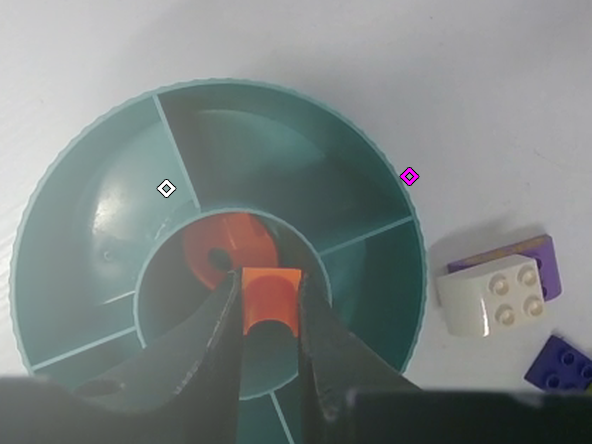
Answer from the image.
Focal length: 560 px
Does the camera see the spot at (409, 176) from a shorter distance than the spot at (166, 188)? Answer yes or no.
No
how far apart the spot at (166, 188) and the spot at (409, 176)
About 5.2 inches
